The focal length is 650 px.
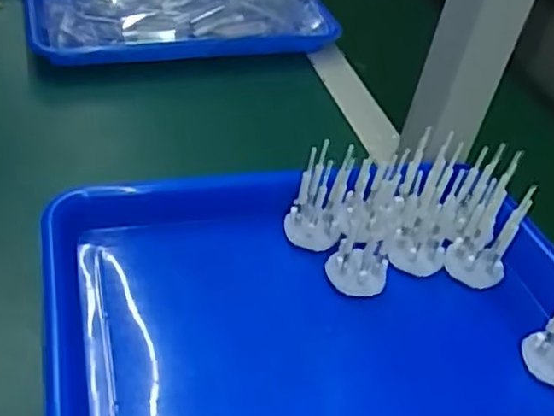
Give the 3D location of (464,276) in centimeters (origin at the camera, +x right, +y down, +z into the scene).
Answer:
(12.6, 4.6, 45.4)

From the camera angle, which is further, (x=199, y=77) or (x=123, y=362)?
(x=199, y=77)

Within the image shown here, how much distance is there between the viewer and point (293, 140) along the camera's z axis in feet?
2.310

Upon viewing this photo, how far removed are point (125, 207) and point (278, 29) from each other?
0.377m

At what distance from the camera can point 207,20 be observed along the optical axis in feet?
2.239

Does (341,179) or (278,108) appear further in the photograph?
(278,108)

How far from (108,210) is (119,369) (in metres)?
0.122

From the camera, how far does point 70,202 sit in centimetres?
42.3

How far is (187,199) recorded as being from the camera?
0.455 m

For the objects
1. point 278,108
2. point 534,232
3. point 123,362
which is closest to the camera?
point 123,362

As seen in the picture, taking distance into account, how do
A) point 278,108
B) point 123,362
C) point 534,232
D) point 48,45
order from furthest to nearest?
point 278,108, point 48,45, point 534,232, point 123,362

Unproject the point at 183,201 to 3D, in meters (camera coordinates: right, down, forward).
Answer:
(-0.066, -0.005, 0.455)

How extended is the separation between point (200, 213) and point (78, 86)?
0.267 metres

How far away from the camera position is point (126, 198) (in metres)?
0.445

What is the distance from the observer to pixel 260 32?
2.339ft

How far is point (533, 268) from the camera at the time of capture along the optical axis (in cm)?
44.9

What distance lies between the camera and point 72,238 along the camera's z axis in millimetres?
424

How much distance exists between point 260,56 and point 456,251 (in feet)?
1.154

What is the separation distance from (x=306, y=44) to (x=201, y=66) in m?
0.122

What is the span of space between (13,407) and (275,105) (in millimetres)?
475

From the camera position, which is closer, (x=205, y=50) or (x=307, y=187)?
(x=307, y=187)

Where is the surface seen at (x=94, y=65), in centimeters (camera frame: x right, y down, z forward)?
(-18.7, -14.6, 65.3)

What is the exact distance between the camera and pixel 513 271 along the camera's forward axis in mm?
451
